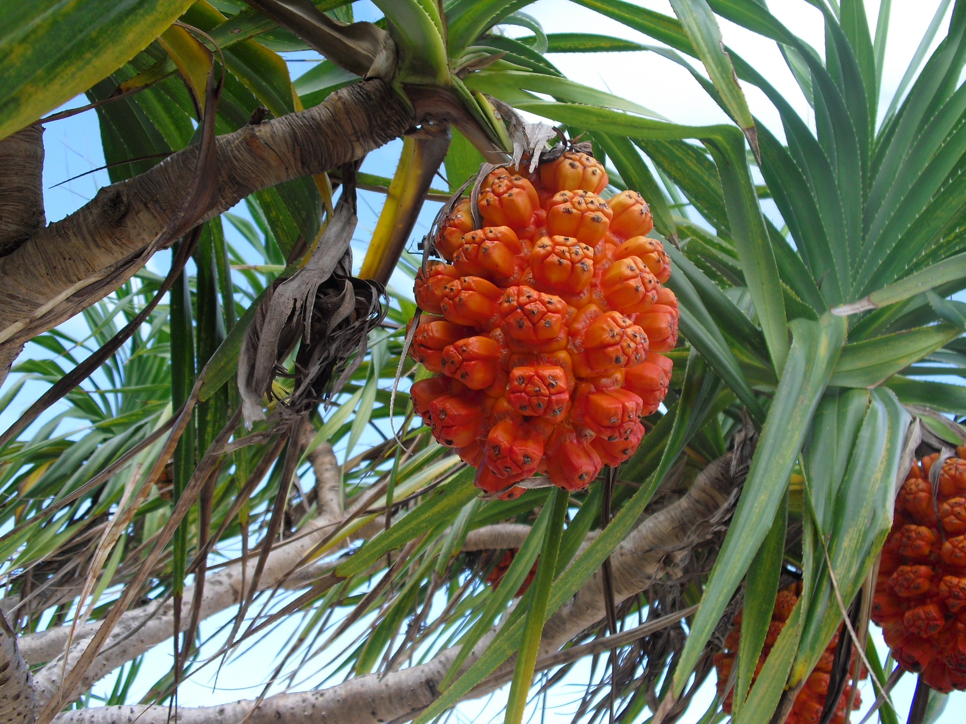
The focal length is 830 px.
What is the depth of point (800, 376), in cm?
57.1
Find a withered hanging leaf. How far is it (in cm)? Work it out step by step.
Location: (311, 321)
Endpoints: (249, 424), (354, 169)
Size in the image = √((354 - 249)² + (424 - 169)²) = 276 px
Actual size ≈ 17.0 cm
Depth = focal length × actual size / size in the image = 830 × 17.0 / 276 = 51.1 cm
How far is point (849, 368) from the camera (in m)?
0.666
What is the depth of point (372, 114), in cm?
50.8
